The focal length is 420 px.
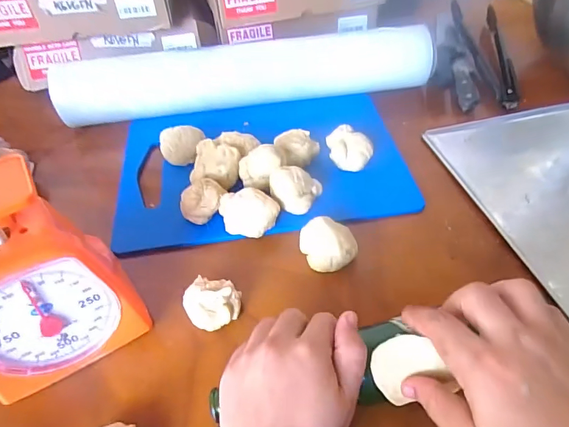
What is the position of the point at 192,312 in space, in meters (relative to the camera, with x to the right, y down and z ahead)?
(-0.078, 0.085, 0.361)

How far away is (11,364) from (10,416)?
42mm

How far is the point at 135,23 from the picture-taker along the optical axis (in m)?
0.618

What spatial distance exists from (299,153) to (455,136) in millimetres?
211

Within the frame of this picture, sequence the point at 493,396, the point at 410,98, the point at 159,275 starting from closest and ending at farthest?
1. the point at 493,396
2. the point at 159,275
3. the point at 410,98

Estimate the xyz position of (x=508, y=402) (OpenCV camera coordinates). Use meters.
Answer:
(0.111, 0.093, 0.200)

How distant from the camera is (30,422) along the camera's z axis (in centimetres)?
32.4

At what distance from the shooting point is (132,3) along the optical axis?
59.9 centimetres

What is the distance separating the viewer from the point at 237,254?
16.68 inches

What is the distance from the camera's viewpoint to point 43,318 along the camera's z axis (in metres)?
0.315

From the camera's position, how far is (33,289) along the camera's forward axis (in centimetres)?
30.6

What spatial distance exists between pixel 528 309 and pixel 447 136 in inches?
13.33

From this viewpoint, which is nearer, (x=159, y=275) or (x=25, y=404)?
(x=25, y=404)

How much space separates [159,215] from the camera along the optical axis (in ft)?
1.528

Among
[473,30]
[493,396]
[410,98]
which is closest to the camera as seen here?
[493,396]

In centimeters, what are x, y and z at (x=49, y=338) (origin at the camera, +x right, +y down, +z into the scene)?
(-18.2, 9.7, 33.1)

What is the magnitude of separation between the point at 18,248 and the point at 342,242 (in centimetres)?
25.9

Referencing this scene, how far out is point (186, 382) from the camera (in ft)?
1.106

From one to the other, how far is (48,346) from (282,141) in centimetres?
30.6

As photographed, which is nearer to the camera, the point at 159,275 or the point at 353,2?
the point at 159,275

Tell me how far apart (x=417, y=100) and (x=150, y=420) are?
54.8 centimetres

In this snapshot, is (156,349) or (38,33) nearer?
(156,349)

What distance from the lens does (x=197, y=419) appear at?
12.47 inches
